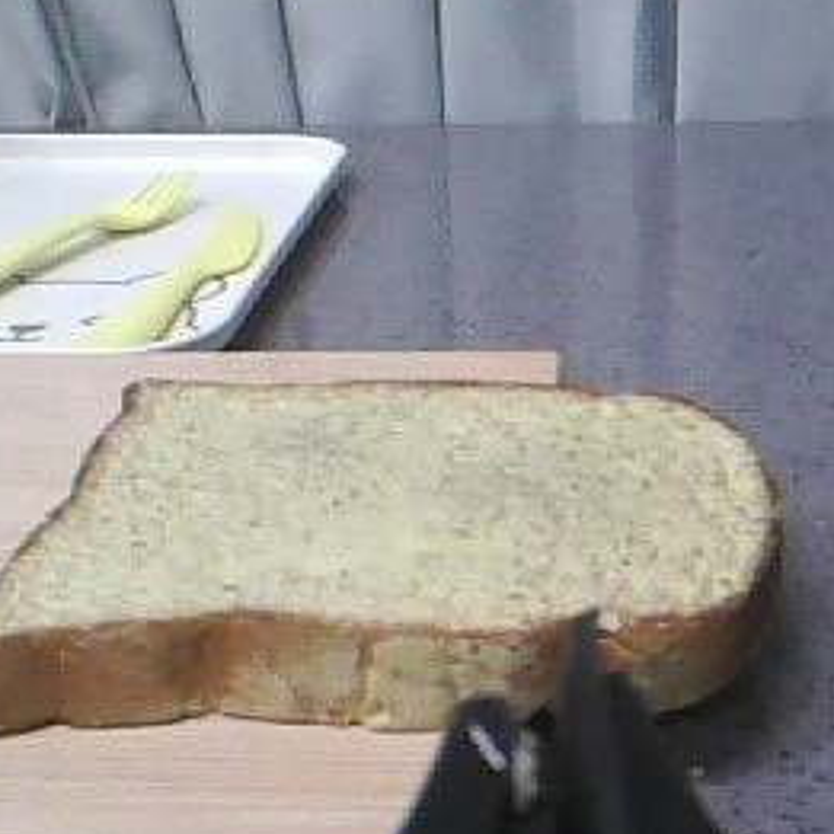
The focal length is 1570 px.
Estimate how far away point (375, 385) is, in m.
0.362
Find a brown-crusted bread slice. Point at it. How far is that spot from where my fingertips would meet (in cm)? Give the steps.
Where the fingertips would meet: at (561, 813), depth ≈ 11.7 cm
Brown-crusted bread slice: at (372, 554), depth ≈ 28.7 cm
Forward = object depth - fingertip depth = 28.7 - 11.7 = 17.0 cm
Right of the fingertips ≈ -3.0 cm
Down from the fingertips ≈ 0.0 cm
Total distance = √(forward² + right² + down²) = √(17.0² + (-3.0)² + 0.0²) = 17.3 cm
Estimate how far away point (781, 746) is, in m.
0.286
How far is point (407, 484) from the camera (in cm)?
31.3
